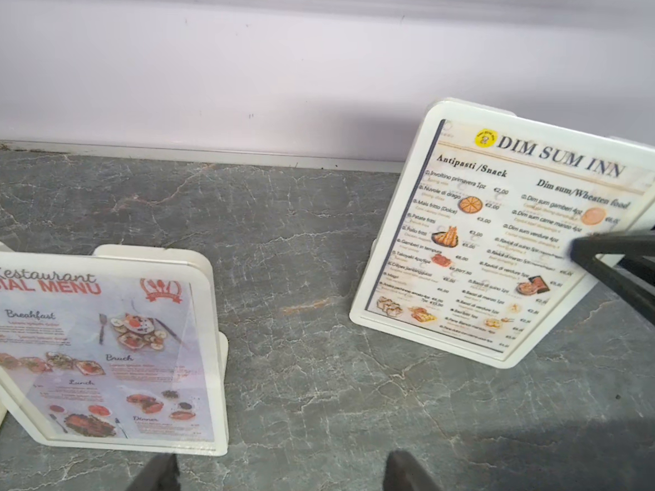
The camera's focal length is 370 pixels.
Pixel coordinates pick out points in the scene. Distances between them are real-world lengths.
Euclidean distance point 379,351 to point 58,108: 0.491m
spatial distance point 459,49 to point 346,166: 0.174m
camera depth of point 346,166: 0.525m
